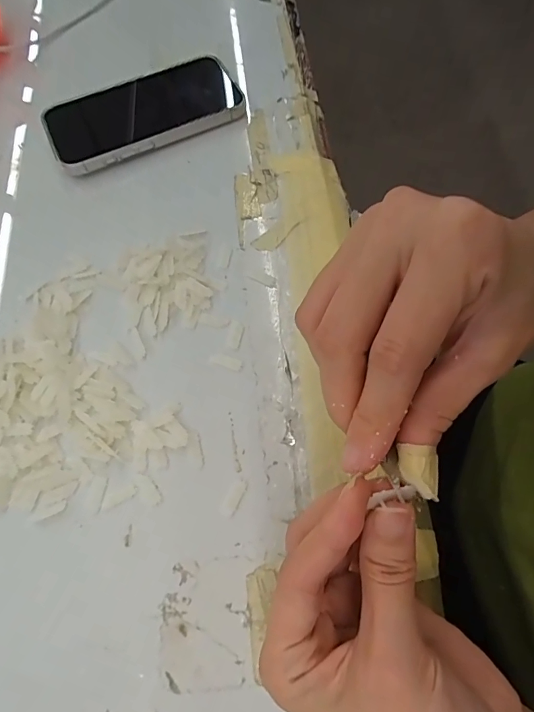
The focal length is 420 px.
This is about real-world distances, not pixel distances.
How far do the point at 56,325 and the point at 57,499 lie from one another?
10.5cm

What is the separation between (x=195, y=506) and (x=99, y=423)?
0.233 ft

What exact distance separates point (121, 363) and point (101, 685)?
6.32 inches

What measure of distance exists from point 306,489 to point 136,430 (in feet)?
0.329

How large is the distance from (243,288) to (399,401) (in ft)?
0.544

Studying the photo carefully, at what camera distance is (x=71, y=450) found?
0.234m

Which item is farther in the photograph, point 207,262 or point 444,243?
point 207,262

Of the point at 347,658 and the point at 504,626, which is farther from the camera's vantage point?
the point at 504,626

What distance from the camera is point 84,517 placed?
222 mm

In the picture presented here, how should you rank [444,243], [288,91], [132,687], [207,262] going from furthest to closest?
[288,91], [207,262], [132,687], [444,243]

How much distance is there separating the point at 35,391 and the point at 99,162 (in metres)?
0.176

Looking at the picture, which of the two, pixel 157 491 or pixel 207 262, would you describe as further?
pixel 207 262

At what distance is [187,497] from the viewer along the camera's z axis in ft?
0.739

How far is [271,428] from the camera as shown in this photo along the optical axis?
23.7cm

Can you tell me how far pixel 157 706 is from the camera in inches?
7.47

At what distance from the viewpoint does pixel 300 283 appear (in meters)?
0.268

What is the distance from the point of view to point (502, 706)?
14.1 cm

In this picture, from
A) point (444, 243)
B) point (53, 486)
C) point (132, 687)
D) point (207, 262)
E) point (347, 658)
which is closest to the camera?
point (444, 243)

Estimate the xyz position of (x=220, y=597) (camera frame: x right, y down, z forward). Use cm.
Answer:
(-2.3, 11.8, 20.6)

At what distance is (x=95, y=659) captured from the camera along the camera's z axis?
0.199 metres

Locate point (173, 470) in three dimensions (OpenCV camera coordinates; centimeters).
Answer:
(-5.1, 6.3, 23.0)

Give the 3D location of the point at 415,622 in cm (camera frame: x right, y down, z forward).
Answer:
(4.6, 8.3, 13.0)

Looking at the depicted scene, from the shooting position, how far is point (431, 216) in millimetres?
122
